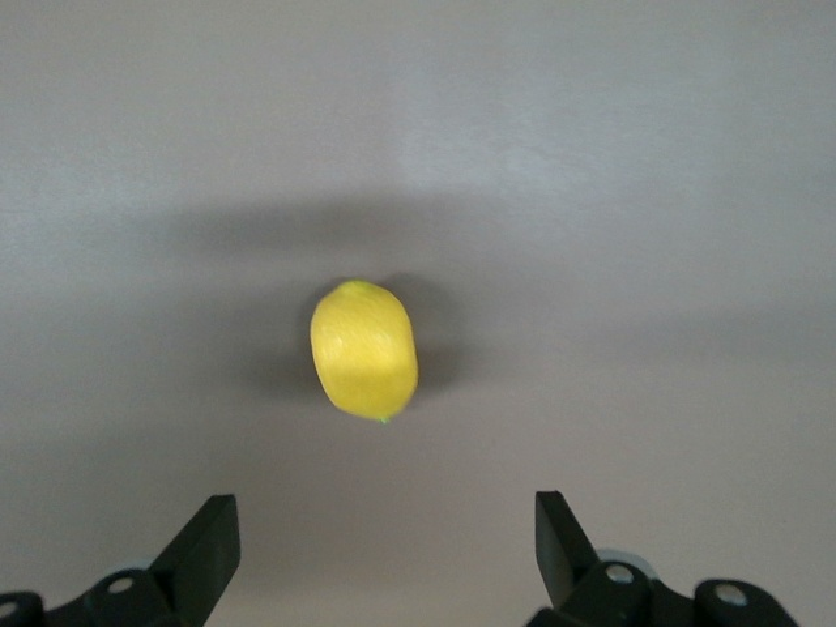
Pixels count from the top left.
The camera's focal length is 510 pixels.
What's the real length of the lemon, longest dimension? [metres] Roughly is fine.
0.08

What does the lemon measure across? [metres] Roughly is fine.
0.06

